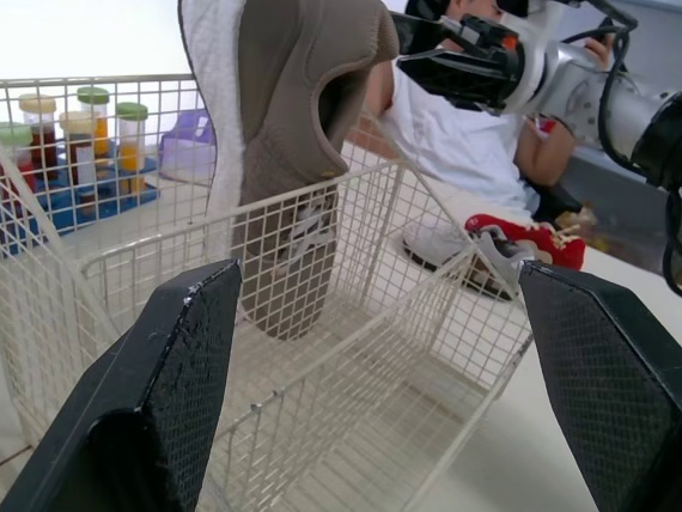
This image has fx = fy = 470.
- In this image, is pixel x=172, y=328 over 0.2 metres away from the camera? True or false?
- False.
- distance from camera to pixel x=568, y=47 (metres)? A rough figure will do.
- 0.35 metres.
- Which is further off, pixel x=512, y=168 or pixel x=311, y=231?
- Pixel x=512, y=168.
